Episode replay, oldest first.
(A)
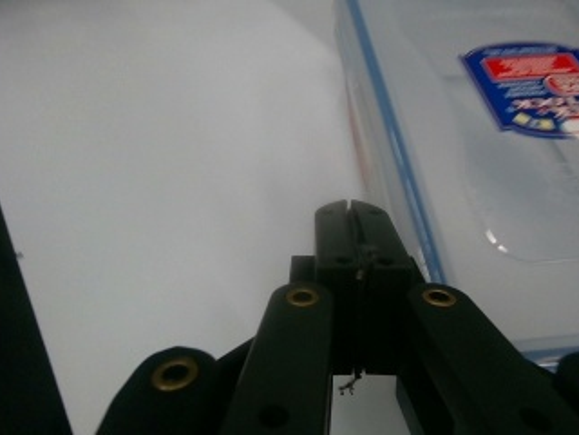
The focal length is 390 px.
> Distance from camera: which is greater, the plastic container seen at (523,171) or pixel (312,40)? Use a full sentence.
Checking the plastic container seen at (523,171) against pixel (312,40), the farther from the camera turns out to be pixel (312,40).
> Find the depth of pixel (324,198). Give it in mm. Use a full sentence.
The depth of pixel (324,198) is 202 millimeters.
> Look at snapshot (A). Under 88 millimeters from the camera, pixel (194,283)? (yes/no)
No.
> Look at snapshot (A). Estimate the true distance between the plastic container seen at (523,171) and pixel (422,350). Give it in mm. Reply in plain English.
Straight-line distance, the plastic container seen at (523,171) to pixel (422,350): 102 millimeters.
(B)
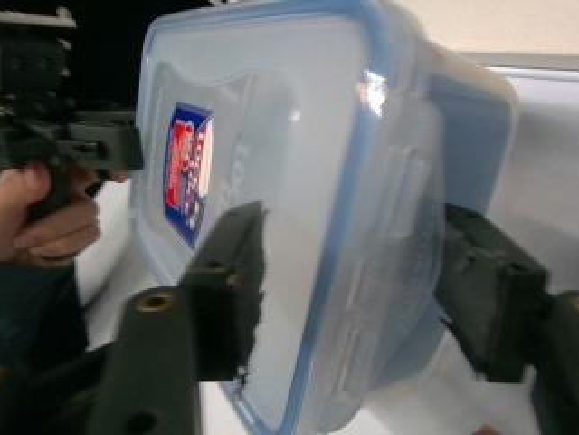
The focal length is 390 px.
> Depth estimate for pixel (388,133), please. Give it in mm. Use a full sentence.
From the lens, pixel (388,133) is about 69 millimeters away.
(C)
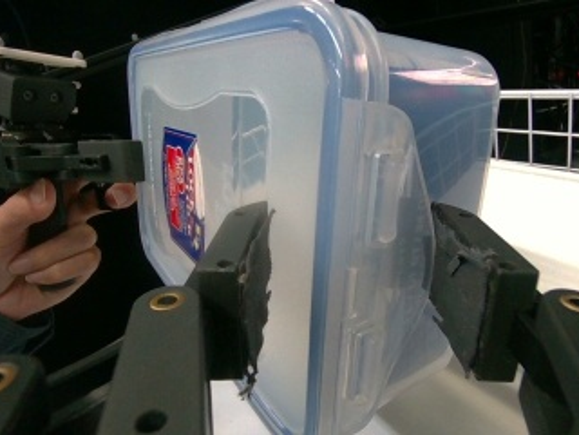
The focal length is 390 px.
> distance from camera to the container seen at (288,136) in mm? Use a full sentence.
The distance between the camera and the container seen at (288,136) comes out to 93 millimeters.
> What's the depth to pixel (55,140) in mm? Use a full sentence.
Pixel (55,140) appears at a camera distance of 264 millimeters.
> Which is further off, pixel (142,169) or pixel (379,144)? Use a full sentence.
For pixel (142,169) versus pixel (379,144), the deeper object is pixel (142,169).
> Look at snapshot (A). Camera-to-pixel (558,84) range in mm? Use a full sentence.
The distance between the lens and pixel (558,84) is 154 millimeters.
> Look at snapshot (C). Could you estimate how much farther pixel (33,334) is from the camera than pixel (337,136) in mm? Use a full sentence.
The additional distance from the camera to pixel (33,334), beyond pixel (337,136), is 215 millimeters.
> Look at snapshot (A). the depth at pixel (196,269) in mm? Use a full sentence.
Looking through the camera, pixel (196,269) is about 182 millimeters away.
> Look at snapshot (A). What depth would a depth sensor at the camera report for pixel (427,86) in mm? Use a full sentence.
The z-distance from the camera to pixel (427,86) is 157 millimeters.
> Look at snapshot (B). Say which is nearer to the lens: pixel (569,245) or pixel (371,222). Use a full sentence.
In the comparison between pixel (569,245) and pixel (371,222), the closer to the camera is pixel (371,222).
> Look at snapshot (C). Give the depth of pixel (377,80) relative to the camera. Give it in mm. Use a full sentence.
Along the camera's viewing axis, pixel (377,80) is 78 millimeters out.
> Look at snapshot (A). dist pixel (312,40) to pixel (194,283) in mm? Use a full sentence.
The vector from pixel (312,40) to pixel (194,283) has a length of 197 millimeters.
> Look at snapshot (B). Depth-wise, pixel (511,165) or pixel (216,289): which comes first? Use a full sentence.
Checking pixel (511,165) against pixel (216,289), the one with less depth is pixel (216,289).
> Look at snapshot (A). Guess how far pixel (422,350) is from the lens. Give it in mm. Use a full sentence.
Pixel (422,350) has a depth from the camera of 64 millimeters.
